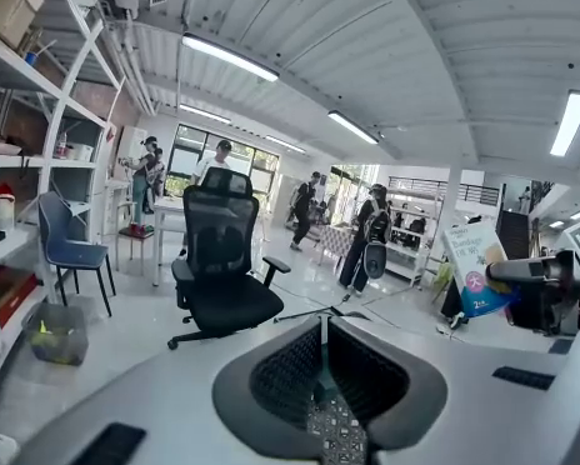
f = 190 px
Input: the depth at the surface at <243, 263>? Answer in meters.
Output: Approximately 1.338 meters.
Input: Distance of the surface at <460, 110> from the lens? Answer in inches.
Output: I'd say 56.8 inches.
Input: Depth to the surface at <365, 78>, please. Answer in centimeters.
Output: 189.1 centimeters from the camera.
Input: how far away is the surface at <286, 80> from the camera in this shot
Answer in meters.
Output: Roughly 2.254 meters from the viewpoint.
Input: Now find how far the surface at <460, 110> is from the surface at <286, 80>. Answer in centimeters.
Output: I get 235.7 centimeters.
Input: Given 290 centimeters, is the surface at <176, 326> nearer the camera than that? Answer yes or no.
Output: Yes.
